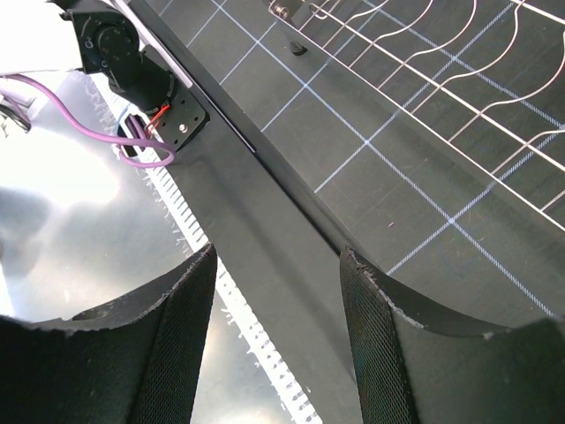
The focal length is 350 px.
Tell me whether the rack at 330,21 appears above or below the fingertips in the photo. above
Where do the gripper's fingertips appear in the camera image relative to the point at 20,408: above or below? above
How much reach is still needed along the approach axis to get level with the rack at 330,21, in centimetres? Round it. 33 centimetres
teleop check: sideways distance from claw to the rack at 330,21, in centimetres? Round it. right: 5 centimetres
